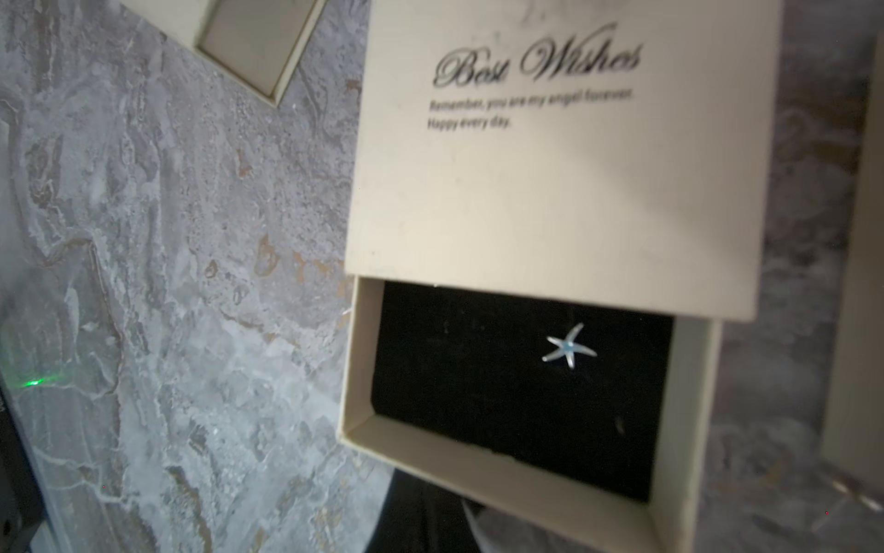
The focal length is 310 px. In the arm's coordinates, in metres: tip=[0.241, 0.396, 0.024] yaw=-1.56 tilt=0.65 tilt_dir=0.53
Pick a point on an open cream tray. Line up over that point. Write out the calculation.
Open cream tray: pixel (253, 38)
Going straight down, the gripper lands at: (435, 437)
Offset right in the picture ≈ -0.064 m
Offset up in the picture ≈ 0.134 m
Picture right, in the arm's axes = (cos(yaw), sin(yaw)) = (cos(-1.56), sin(-1.56)) = (0.011, -1.000)
Picture up, in the arm's axes = (-sin(yaw), cos(yaw)) = (1.000, 0.011)
Move = offset right × picture right + offset up × picture up = -0.064 × (0.011, -1.000) + 0.134 × (1.000, 0.011) = (0.133, 0.065) m
Target = tip + move = (0.241, 0.396) + (0.133, 0.065) = (0.374, 0.461) m
Distance to move = √(0.133² + 0.065²) = 0.148 m
Lined up before the move (within 0.02 m)? 0.148 ≥ 0.02, so no
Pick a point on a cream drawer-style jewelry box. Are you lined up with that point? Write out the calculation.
Cream drawer-style jewelry box: pixel (555, 191)
Going straight down, the gripper lands at: (435, 437)
Offset right in the picture ≈ 0.039 m
Offset up in the picture ≈ 0.063 m
Picture right, in the arm's axes = (cos(yaw), sin(yaw)) = (cos(-1.56), sin(-1.56)) = (0.011, -1.000)
Picture up, in the arm's axes = (-sin(yaw), cos(yaw)) = (1.000, 0.011)
Move = offset right × picture right + offset up × picture up = 0.039 × (0.011, -1.000) + 0.063 × (1.000, 0.011) = (0.063, -0.038) m
Target = tip + move = (0.241, 0.396) + (0.063, -0.038) = (0.304, 0.358) m
Distance to move = √(0.063² + (-0.038)²) = 0.074 m
Lined up (within 0.02 m)? 0.074 ≥ 0.02, so no
